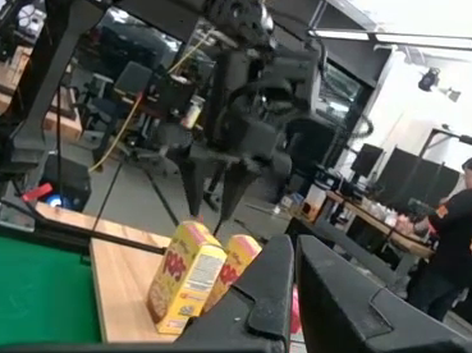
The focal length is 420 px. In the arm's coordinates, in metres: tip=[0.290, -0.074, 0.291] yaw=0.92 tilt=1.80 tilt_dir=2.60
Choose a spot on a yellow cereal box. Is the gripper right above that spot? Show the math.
Yellow cereal box: pixel (195, 255)
Where the gripper would land: below the image
Error right in the image: about -0.033 m
Error up in the image: about 0.373 m
Image right, in the arm's axes = (cos(yaw), sin(yaw)) = (cos(0.92), sin(0.92)) = (0.606, 0.796)
Image up, in the arm's axes = (-sin(yaw), cos(yaw)) = (-0.796, 0.606)
Move = error right * image right + error up * image up = -0.033 * (0.606, 0.796) + 0.373 * (-0.796, 0.606) = (-0.317, 0.200) m
Target = tip + move = (0.290, -0.074) + (-0.317, 0.200) = (-0.027, 0.126) m
Distance to move = sqrt((-0.317)^2 + 0.200^2) = 0.375 m
Lined up (within 0.02 m)? 0.375 >= 0.02, so no
